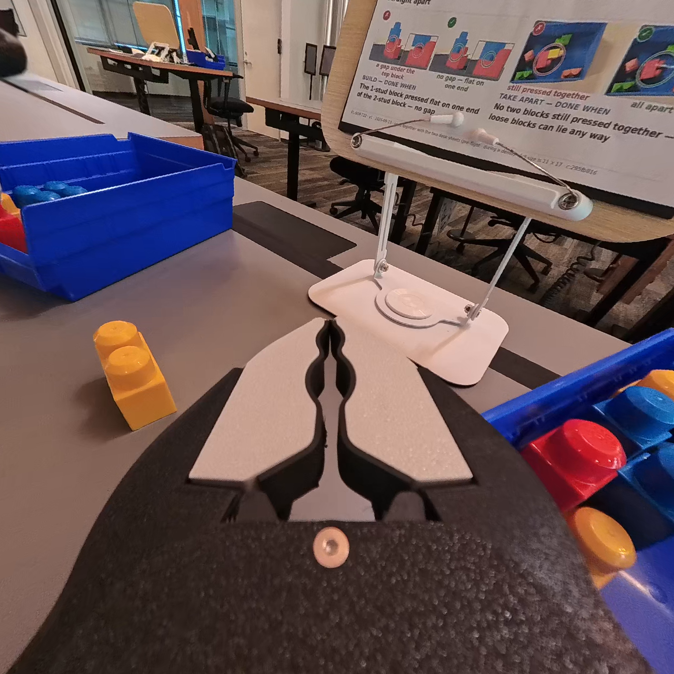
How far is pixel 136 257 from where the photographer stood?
1.164ft

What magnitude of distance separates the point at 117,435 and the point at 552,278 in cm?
269.1

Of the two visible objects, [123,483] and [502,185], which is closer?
[123,483]

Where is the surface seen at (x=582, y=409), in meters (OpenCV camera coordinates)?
(0.172, 0.051, 0.211)

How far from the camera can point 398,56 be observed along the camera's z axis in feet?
0.89

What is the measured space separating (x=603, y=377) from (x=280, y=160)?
4.48 metres

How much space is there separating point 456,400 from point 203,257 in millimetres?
420

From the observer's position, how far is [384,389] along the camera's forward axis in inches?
3.44

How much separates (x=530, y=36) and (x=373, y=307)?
0.26 metres

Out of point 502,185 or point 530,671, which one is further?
point 502,185

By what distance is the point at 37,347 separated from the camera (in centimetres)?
26.0

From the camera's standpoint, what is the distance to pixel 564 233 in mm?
1281

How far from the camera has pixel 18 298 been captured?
303mm

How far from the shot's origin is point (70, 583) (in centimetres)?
4.7

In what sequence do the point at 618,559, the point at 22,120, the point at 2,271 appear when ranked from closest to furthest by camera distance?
the point at 618,559, the point at 2,271, the point at 22,120

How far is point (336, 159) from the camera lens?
217.2cm

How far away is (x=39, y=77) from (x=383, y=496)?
1.87 m

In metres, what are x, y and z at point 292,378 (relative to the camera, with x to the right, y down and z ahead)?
(-0.014, 0.013, 0.091)

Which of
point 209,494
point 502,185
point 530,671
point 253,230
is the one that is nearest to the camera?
point 530,671

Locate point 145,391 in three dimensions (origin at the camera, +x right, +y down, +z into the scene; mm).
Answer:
(-133, 38, 201)

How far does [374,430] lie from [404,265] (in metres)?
0.44

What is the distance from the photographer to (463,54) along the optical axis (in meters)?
0.25

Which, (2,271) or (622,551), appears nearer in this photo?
(622,551)
